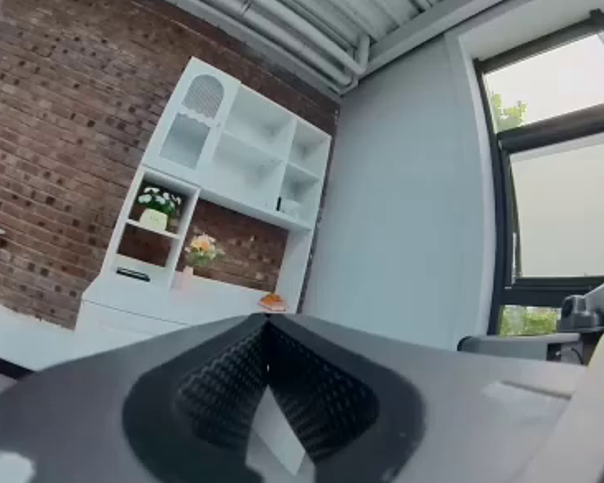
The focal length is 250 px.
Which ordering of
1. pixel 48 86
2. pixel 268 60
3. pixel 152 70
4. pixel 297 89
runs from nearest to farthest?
pixel 48 86, pixel 152 70, pixel 268 60, pixel 297 89

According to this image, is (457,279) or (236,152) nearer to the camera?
(457,279)

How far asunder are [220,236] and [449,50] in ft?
6.584

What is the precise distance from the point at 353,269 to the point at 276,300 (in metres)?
0.575

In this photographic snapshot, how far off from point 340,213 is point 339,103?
3.725ft

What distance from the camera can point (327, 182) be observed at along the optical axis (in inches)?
82.43

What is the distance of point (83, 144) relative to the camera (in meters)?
0.949

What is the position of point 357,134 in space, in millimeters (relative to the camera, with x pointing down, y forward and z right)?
(-875, 1941, 479)

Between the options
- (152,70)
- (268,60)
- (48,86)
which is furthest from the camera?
(268,60)

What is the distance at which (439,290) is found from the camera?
1270 millimetres

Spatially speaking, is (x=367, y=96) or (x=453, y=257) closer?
(x=453, y=257)

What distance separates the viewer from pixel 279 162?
54.39 inches

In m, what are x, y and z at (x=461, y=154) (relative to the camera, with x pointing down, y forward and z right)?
(-0.468, 1.289, 0.939)

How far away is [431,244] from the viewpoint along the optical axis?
135.3cm

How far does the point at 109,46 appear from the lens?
36.88 inches

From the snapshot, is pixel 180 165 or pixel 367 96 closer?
pixel 180 165

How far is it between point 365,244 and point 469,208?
681 mm

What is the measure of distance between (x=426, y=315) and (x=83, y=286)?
1791 mm

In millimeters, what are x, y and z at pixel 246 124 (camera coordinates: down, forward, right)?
(-752, 1454, -348)

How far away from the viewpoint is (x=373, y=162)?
5.801ft

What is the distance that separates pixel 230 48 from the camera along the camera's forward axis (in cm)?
144.8

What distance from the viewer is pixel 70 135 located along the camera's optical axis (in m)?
0.898

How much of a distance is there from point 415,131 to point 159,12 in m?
1.989
